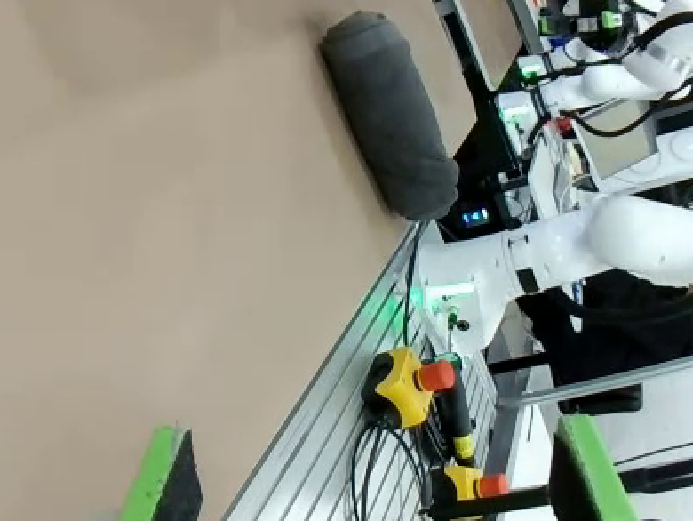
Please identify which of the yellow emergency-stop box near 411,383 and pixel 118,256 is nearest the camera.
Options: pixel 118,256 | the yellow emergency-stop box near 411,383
pixel 118,256
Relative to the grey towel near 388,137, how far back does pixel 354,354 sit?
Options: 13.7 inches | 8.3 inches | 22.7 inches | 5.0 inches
8.3 inches
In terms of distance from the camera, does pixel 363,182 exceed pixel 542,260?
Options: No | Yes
No
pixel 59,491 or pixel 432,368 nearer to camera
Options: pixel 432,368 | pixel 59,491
pixel 59,491
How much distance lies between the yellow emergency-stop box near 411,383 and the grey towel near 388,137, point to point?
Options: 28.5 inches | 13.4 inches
13.4 inches
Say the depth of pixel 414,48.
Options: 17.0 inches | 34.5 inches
34.5 inches
